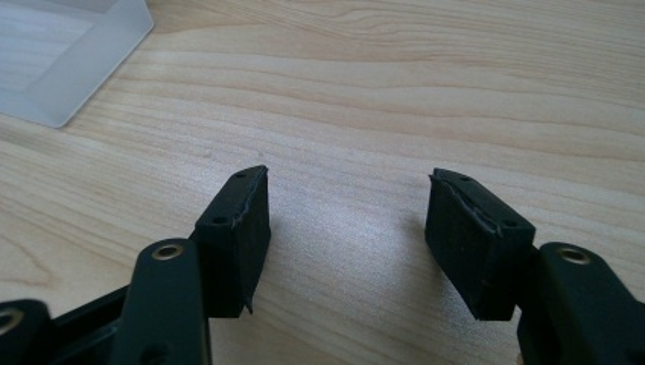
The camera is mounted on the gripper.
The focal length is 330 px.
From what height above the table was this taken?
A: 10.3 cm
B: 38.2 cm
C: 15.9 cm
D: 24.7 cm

A

